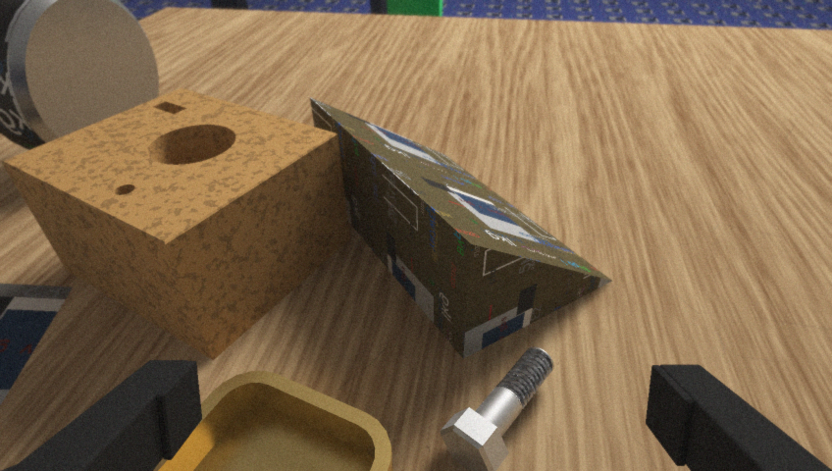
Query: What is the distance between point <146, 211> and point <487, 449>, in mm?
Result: 117
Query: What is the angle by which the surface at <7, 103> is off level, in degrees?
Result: 85
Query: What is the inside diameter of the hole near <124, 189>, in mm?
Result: 6
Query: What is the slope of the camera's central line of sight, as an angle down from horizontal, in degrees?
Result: 38
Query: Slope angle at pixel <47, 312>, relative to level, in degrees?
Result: 11
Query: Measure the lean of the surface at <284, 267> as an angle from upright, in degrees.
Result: 0
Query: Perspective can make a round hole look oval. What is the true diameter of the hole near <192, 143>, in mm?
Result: 30
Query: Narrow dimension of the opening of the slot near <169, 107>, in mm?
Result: 6
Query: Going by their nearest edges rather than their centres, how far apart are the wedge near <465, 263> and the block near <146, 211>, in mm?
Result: 5
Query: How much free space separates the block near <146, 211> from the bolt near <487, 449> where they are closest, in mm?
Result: 79
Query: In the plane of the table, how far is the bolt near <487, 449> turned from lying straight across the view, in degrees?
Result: 50
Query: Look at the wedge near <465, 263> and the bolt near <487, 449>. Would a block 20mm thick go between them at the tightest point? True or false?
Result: false
